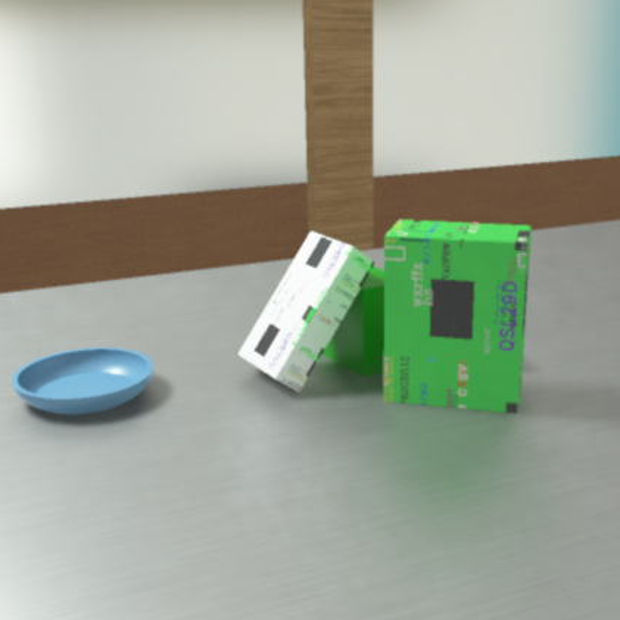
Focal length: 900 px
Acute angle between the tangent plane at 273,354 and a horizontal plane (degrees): 52
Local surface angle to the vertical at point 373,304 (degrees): 0
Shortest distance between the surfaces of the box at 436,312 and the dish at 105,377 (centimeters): 13.6
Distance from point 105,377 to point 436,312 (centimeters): 20.8
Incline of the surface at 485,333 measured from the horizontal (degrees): 90
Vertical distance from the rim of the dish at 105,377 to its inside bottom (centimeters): 1.2
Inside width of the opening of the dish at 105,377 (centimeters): 7.4
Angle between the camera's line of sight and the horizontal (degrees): 18
